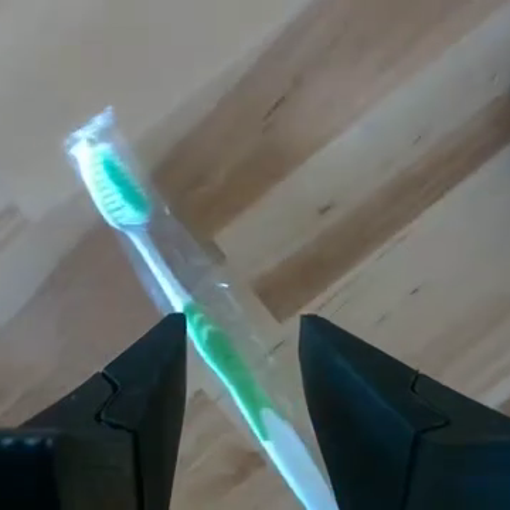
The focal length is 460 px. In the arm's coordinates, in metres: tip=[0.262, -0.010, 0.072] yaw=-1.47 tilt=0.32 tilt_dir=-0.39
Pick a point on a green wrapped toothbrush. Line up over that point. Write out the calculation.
Green wrapped toothbrush: at (167, 269)
Where the gripper would land: (195, 295)
Error right in the picture ≈ -0.011 m
Error up in the picture ≈ 0.010 m
Picture right, in the arm's axes = (cos(yaw), sin(yaw)) = (cos(-1.47), sin(-1.47)) = (0.101, -0.995)
Picture up, in the arm's axes = (-sin(yaw), cos(yaw)) = (0.995, 0.101)
Move = error right × picture right + error up × picture up = -0.011 × (0.101, -0.995) + 0.010 × (0.995, 0.101) = (0.009, 0.012) m
New position = tip + move = (0.262, -0.010) + (0.009, 0.012) = (0.271, 0.002) m
Length of the move = √(0.009² + 0.012²) = 0.015 m
Lined up before the move (within 0.02 m)? 0.015 < 0.02, so yes
